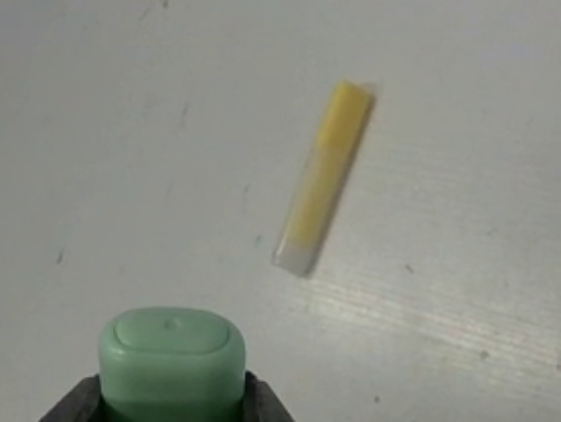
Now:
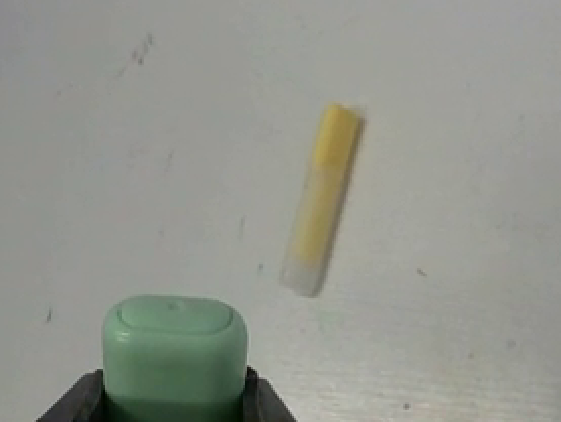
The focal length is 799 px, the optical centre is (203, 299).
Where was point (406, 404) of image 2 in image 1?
[376, 398]
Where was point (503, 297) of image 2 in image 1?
[483, 306]
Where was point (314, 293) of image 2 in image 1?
[306, 273]
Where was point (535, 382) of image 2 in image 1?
[500, 397]
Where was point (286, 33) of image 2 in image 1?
out of view
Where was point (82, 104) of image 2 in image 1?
[105, 43]
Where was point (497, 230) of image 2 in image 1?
[488, 236]
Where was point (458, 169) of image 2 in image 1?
[460, 166]
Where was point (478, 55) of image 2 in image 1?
[498, 44]
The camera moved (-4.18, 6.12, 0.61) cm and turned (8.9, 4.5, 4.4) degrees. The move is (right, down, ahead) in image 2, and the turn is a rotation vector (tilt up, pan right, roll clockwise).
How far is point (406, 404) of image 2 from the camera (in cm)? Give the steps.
Same point in image 1: (376, 398)
Lens distortion: small
Corrected for the turn = (376, 398) rotated by (-8.9, -4.5, -4.4) degrees = (327, 513)
Parallax in y = 513 - 404 = 109 px
Pixels from centre = 513 - 299 = 214 px
Depth = (focal length * move down - pixels from centre * move ahead) / parallax = (799 * 6.12 - 214 * 0.61) / 109 = (4889.88 - 130.54) / 109 = 4759.34 / 109 = 43.7 cm
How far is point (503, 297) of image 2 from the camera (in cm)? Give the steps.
Same point in image 1: (483, 306)
Lens distortion: small
Corrected for the turn = (483, 306) rotated by (-8.9, -4.5, -4.4) degrees = (421, 411)
Parallax in y = 411 - 297 = 114 px
Pixels from centre = 411 - 299 = 112 px
Depth = (focal length * move down - pixels from centre * move ahead) / parallax = (799 * 6.12 - 112 * 0.61) / 114 = (4889.88 - 68.32) / 114 = 4821.56 / 114 = 42.3 cm
